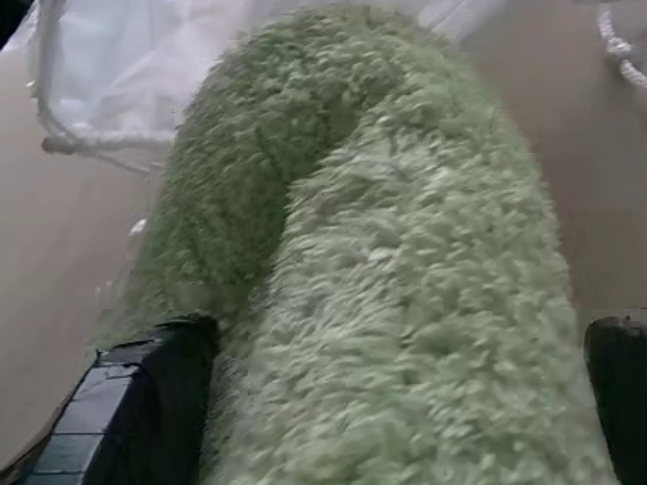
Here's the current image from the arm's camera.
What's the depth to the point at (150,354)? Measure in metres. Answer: Roughly 0.075m.
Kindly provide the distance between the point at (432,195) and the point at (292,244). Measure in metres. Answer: Roughly 0.020m.
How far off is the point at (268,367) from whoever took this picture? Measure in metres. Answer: Roughly 0.073m.
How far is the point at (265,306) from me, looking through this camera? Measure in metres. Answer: Roughly 0.083m.
